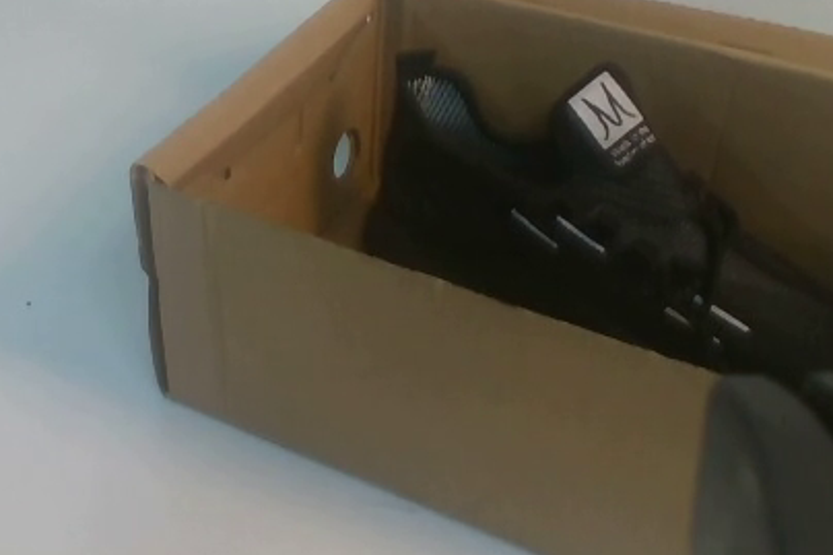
Whats the length of the white tongue label at [603, 104]
Roughly is fine.
-> 4 cm
Which sits further from the lens, the shoe box at [532, 428] or the white tongue label at [603, 104]?
a. the shoe box b. the white tongue label
-> b
is the white tongue label at [603, 104] thinner than 3.6 cm across
a. Yes b. No
-> a
